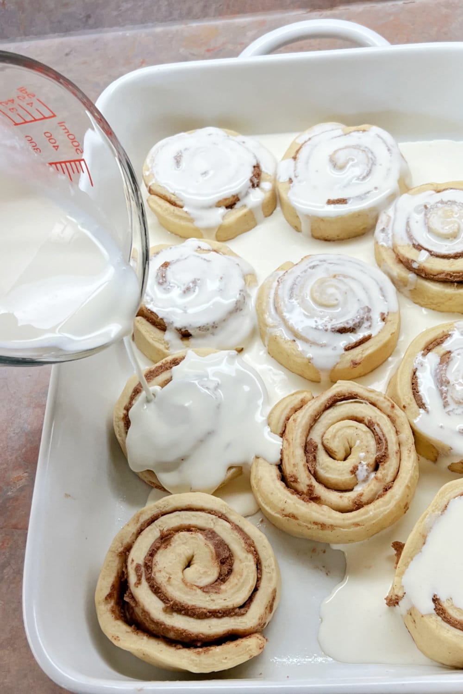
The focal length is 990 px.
The distance of the spot at x=445, y=57 from the unglazed cinnamon roll at x=188, y=585 is about 32.3cm.
The distance of the spot at x=333, y=445 from the spot at x=451, y=94 is about 23.2cm.
Given the spot at x=451, y=94 and the spot at x=333, y=445, the farther one from the lens is the spot at x=451, y=94.
Along the camera's viewing axis, the unglazed cinnamon roll at x=188, y=585 is 43.2cm out.
Ranking the spot at x=445, y=57 and the spot at x=83, y=226 by depth, the farther comes out as the spot at x=445, y=57.
